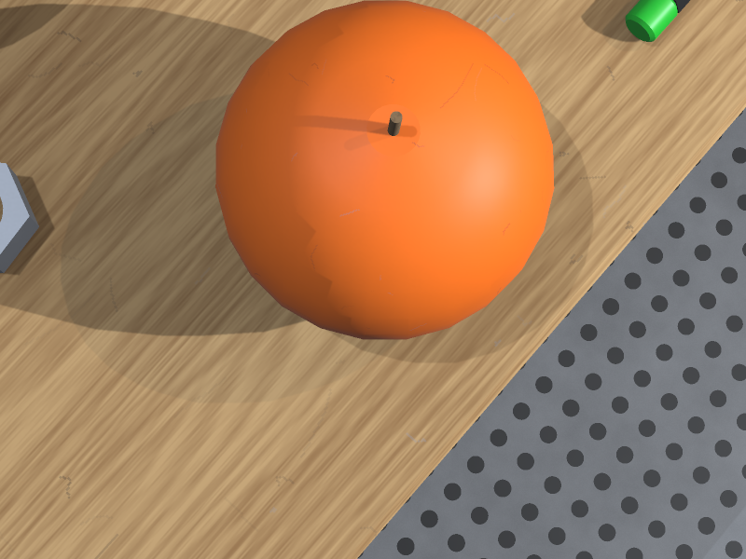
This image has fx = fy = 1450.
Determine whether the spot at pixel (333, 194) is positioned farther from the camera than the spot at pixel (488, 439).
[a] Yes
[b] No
b
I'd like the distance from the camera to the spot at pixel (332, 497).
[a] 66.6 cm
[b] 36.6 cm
b
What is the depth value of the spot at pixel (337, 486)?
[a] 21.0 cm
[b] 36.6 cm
b
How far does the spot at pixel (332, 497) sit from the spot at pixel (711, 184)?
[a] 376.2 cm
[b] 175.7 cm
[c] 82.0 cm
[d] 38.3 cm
c
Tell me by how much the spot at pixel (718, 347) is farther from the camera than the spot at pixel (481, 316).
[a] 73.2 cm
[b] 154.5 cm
a
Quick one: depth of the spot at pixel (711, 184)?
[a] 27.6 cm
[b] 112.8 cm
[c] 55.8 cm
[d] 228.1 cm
b
